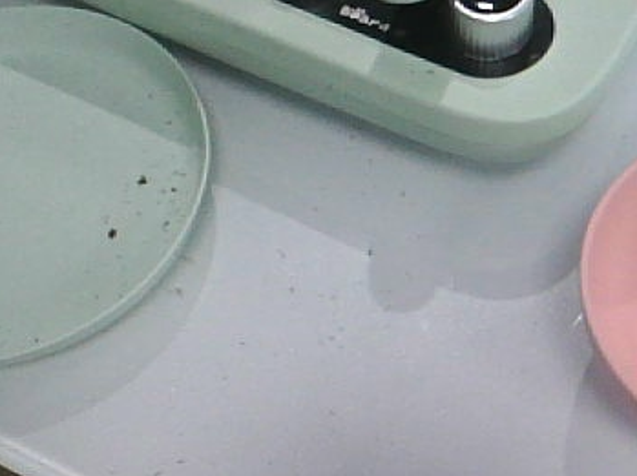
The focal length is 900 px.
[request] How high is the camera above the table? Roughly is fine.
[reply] 33 centimetres
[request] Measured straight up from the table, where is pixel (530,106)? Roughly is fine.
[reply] 6 centimetres
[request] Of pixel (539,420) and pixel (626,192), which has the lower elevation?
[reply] pixel (539,420)
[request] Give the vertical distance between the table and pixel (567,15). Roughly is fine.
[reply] 6 centimetres
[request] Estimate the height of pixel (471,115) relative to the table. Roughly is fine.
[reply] 6 centimetres
